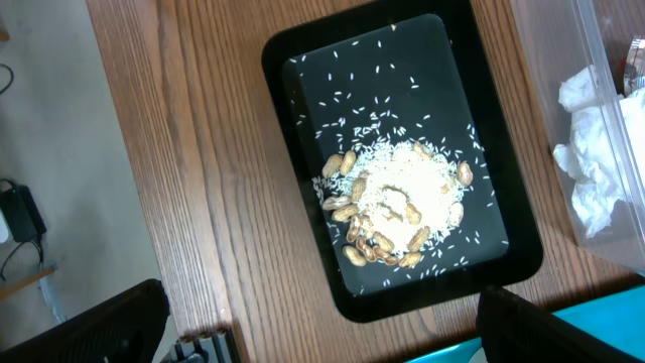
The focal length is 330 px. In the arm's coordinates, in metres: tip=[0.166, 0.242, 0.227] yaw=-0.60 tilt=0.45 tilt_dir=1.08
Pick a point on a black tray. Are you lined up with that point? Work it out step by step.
Black tray: at (446, 66)
Going straight down, the gripper lands at: (333, 214)
Offset right in the image ≈ 0.108 m
Offset up in the image ≈ 0.145 m
Image right, in the arm's axes = (cos(yaw), sin(yaw)) = (cos(-0.60), sin(-0.60)) = (0.825, -0.565)
Image up, in the arm's axes = (-sin(yaw), cos(yaw)) = (0.565, 0.825)
Move = offset right × image right + offset up × image up = 0.108 × (0.825, -0.565) + 0.145 × (0.565, 0.825) = (0.171, 0.059) m
Target = tip + move = (0.166, 0.242) + (0.171, 0.059) = (0.337, 0.301) m
Distance to move = √(0.171² + 0.059²) = 0.181 m
Lined up (within 0.02 m)? 0.181 ≥ 0.02, so no
